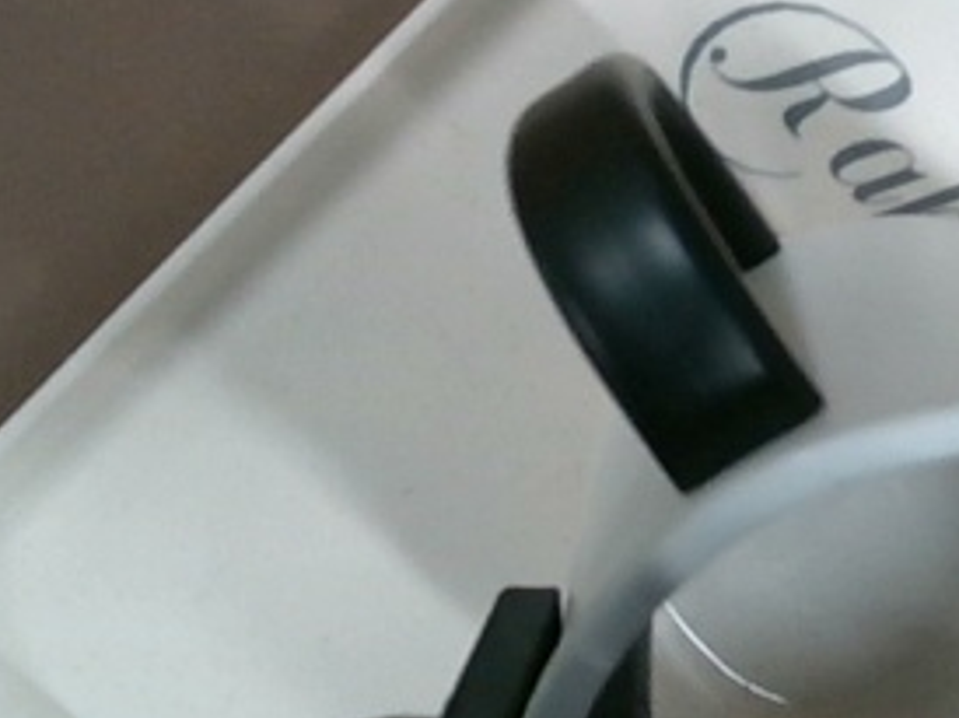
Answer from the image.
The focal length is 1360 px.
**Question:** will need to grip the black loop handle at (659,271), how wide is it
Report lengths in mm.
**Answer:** 16 mm.

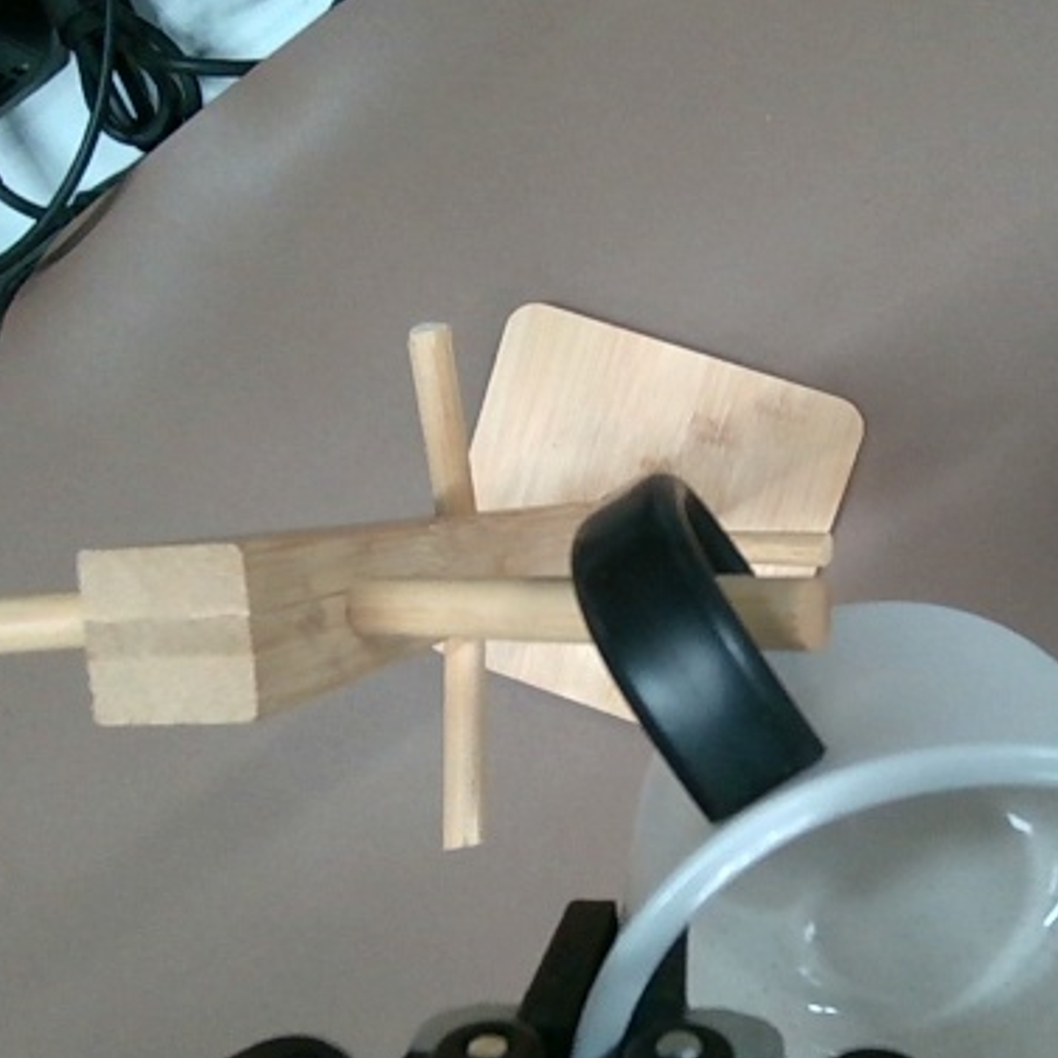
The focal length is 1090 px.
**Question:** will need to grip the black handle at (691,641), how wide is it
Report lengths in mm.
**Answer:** 16 mm.

